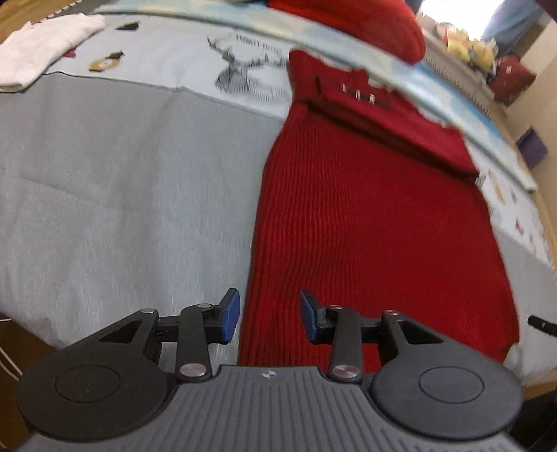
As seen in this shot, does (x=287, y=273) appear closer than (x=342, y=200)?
Yes

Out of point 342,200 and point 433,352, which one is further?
point 342,200

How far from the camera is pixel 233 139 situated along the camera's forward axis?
0.995ft

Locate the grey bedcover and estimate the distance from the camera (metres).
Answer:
[122, 191], 0.232 metres

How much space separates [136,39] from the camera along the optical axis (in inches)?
14.27

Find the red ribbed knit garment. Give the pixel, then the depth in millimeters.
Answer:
(365,226), 292 millimeters

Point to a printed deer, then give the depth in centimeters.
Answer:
(236,69), 38.1 centimeters

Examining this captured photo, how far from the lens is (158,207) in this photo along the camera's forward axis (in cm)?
23.7

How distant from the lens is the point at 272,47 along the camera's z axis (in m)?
0.461

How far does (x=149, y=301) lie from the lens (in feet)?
0.649

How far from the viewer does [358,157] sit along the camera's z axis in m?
0.344

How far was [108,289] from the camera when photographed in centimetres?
19.0

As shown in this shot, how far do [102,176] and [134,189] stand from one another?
0.146 ft

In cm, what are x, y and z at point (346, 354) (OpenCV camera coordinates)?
(2.2, 3.6, 6.8)

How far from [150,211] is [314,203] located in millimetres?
173

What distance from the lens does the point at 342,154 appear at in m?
0.335

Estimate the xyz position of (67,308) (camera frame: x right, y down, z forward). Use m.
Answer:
(-0.183, 0.068, 0.172)

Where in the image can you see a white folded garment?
[45,48]

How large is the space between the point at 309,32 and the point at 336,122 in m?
0.471

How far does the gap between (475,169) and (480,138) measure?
448mm

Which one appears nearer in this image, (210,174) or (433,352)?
(433,352)
